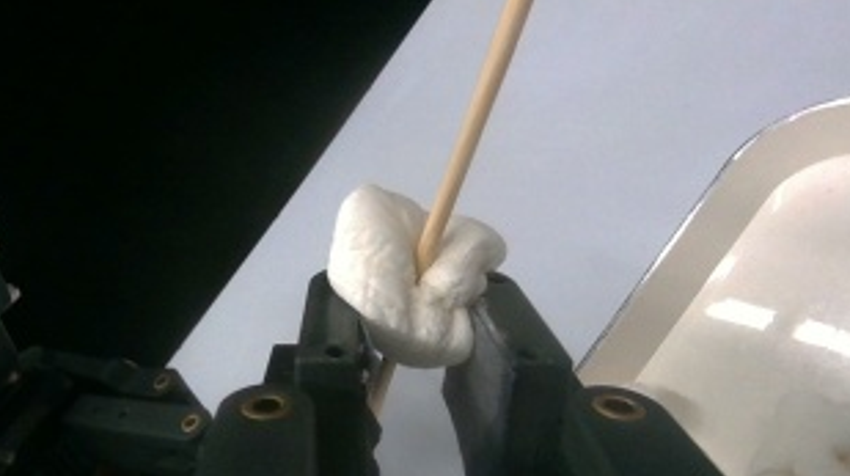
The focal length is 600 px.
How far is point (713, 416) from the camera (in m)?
0.17
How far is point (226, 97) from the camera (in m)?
0.90
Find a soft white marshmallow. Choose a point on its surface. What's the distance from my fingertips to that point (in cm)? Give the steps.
Where the fingertips would meet: pixel (395, 318), depth ~ 11.2 cm
Soft white marshmallow: pixel (411, 306), depth ~ 9.3 cm
Ahead = object depth - fingertip depth = 9.3 - 11.2 = -1.9 cm
Right of the fingertips ~ 0.1 cm
Down from the fingertips ~ -0.3 cm
Total distance = sqrt(ahead**2 + right**2 + down**2) = sqrt((-1.9)**2 + 0.1**2 + (-0.3)**2) = 1.9 cm
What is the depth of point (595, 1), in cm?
32.9
